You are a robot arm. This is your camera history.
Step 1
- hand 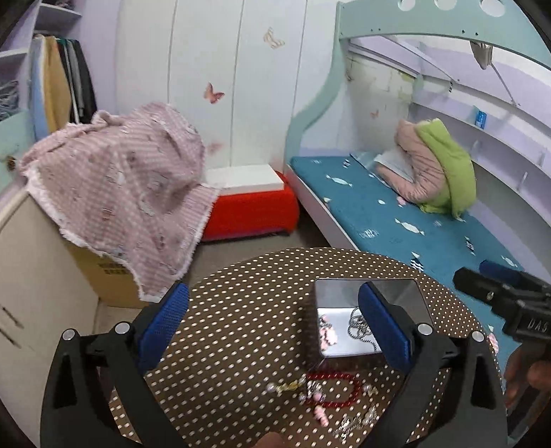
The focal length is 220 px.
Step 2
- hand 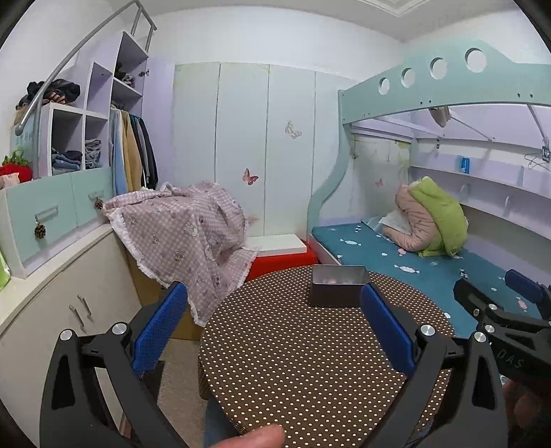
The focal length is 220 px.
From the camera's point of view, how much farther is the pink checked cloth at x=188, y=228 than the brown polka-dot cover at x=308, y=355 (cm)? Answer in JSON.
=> {"answer_cm": 58.7}
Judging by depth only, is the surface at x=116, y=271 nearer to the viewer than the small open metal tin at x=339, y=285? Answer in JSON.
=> {"answer": false}
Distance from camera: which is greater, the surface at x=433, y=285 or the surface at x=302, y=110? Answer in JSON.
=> {"answer": "surface at x=302, y=110"}
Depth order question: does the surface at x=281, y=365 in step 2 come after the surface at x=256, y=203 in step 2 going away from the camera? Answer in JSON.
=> {"answer": false}
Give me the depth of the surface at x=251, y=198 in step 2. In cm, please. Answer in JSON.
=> {"answer_cm": 172.3}
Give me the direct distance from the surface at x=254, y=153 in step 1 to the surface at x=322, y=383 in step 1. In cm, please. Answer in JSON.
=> {"answer_cm": 138.5}
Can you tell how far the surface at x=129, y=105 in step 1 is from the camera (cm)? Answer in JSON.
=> {"answer_cm": 92.4}
